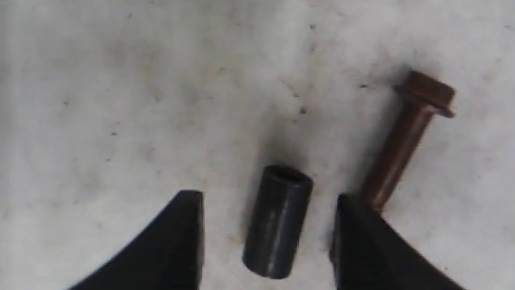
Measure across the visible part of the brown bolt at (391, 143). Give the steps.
Physical span ≈ 4.5 cm
Opposite edges: (363, 180), (439, 81)
Span in pixels = sqrt((439 - 363)^2 + (180 - 81)^2) = 125 px
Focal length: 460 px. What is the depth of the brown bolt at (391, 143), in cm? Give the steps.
Depth = focal length * physical span / span in pixels = 460 * 4.5 / 125 = 16.6 cm
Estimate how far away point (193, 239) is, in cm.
9.8
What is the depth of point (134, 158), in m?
0.17
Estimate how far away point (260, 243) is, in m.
0.16
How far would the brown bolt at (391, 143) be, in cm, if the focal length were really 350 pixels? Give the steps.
Depth = focal length * physical span / span in pixels = 350 * 4.5 / 125 = 12.6 cm
